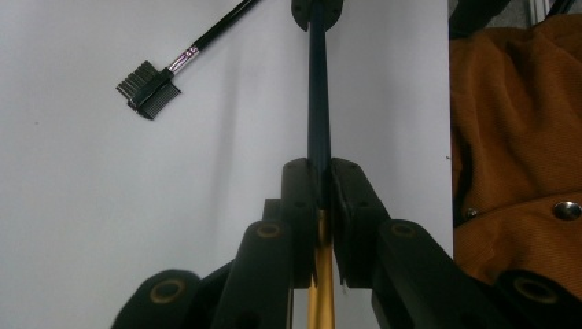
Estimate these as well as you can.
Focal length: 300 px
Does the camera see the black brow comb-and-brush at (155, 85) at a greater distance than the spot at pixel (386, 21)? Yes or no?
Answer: no
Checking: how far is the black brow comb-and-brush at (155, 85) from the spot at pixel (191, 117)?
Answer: About 0.026 m.
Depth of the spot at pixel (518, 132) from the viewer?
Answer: 0.222 m or so.
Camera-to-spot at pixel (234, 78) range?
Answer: Somewhere near 0.174 m.
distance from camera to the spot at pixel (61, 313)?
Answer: It's 0.138 m away.
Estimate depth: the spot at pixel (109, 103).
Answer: Close to 0.161 m.
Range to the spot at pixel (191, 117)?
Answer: Looks like 0.166 m.
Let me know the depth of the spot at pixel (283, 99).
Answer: 0.176 m.
